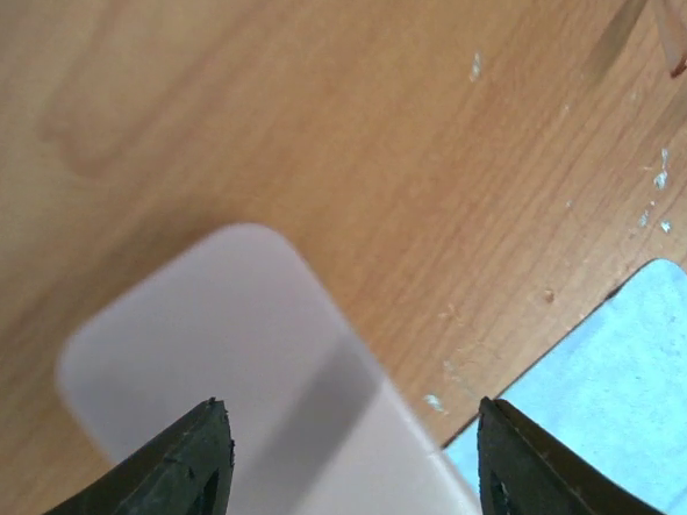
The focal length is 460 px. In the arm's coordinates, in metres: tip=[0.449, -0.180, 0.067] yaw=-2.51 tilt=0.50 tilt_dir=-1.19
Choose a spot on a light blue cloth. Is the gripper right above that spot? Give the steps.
Light blue cloth: at (625, 391)
Spot straight below the gripper: (341, 400)
Error right in the picture ≈ 0.106 m
Error up in the picture ≈ -0.009 m
Picture right, in the arm's axes = (cos(yaw), sin(yaw)) = (cos(-2.51), sin(-2.51)) = (-0.807, -0.590)
Picture up, in the arm's axes = (-sin(yaw), cos(yaw)) = (0.590, -0.807)
Move = error right × picture right + error up × picture up = 0.106 × (-0.807, -0.590) + (-0.009) × (0.590, -0.807) = (-0.091, -0.055) m
New position = tip + move = (0.449, -0.180) + (-0.091, -0.055) = (0.358, -0.235) m
Length of the move = √((-0.091)² + (-0.055)²) = 0.106 m
Lined up (within 0.02 m)? 0.106 ≥ 0.02, so no
